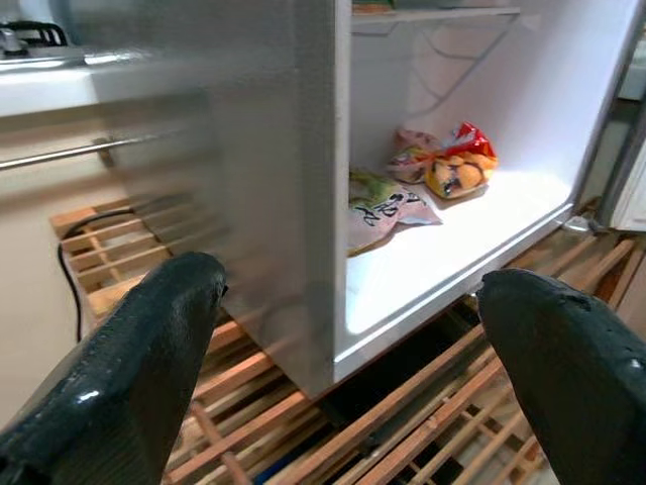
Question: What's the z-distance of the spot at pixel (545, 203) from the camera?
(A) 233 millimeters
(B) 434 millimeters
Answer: (B) 434 millimeters

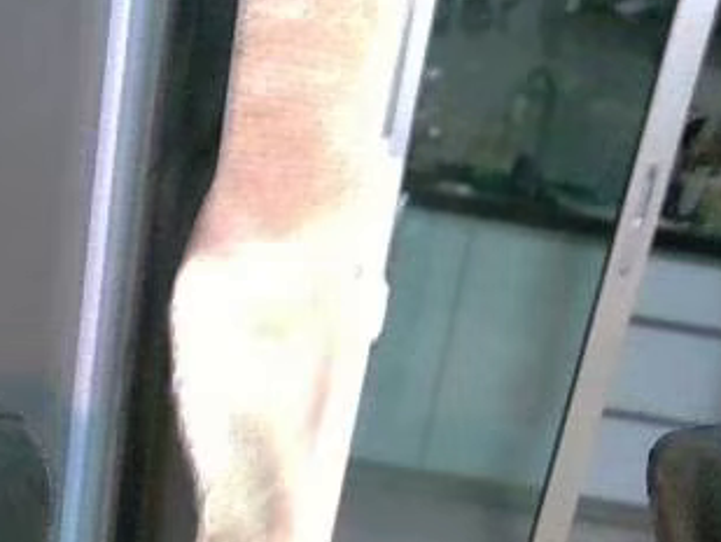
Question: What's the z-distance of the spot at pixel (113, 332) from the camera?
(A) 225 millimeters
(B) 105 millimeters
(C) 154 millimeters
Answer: (C) 154 millimeters

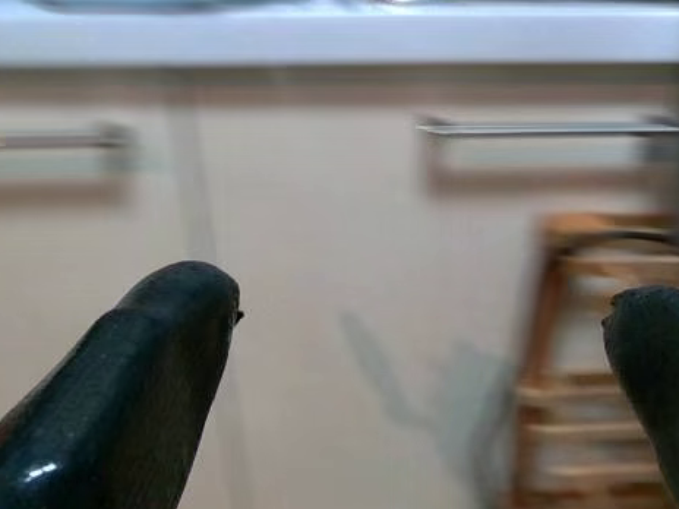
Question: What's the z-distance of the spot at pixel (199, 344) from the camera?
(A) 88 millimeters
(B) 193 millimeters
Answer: (A) 88 millimeters

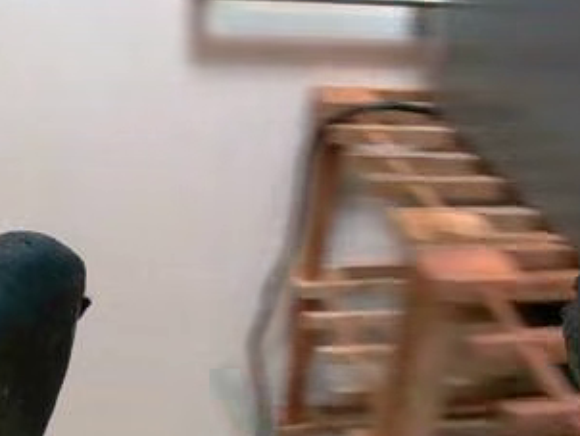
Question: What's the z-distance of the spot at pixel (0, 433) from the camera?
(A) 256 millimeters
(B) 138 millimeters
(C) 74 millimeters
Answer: (C) 74 millimeters

